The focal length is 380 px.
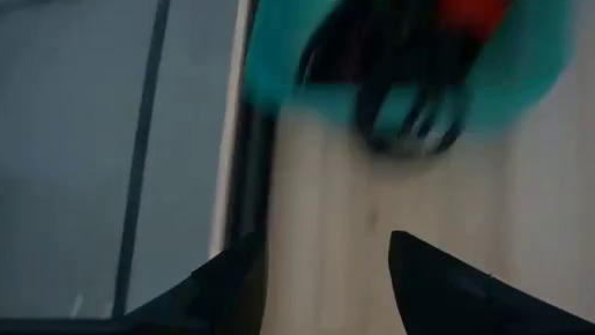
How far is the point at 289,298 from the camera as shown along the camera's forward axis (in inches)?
8.00

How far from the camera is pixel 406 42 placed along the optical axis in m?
0.15

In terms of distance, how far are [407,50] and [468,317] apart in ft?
0.38

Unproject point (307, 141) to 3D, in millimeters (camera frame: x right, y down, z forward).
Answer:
(6, -15, 223)

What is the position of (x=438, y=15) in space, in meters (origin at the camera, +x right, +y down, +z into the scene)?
(0.056, -0.061, 0.151)

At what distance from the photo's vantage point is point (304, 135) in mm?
225

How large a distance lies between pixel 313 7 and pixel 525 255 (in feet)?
0.60

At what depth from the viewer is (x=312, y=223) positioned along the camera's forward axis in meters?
0.21

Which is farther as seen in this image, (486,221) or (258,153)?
(258,153)

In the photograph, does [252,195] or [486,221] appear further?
[252,195]

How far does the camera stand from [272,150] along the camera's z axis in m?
0.23

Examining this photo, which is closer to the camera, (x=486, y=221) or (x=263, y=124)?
(x=486, y=221)

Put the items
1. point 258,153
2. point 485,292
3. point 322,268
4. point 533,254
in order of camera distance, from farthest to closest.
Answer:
point 258,153
point 322,268
point 533,254
point 485,292

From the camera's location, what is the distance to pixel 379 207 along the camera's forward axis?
196mm

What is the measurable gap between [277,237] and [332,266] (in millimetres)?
37

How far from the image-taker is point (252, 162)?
220 millimetres

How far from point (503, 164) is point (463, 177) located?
18 millimetres

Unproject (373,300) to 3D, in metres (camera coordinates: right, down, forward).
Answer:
(0.039, 0.067, 0.185)

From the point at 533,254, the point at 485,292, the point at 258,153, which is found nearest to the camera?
the point at 485,292

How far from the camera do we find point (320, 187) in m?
0.21

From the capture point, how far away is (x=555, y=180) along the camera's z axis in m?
0.17

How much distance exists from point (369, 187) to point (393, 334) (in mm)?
75

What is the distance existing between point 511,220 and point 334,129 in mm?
102
